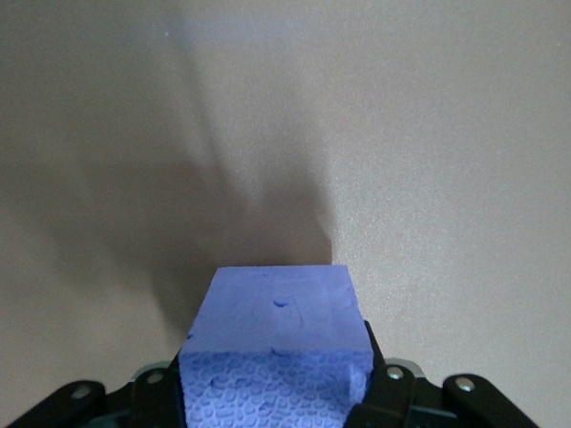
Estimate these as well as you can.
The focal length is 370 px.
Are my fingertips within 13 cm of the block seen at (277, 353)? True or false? true
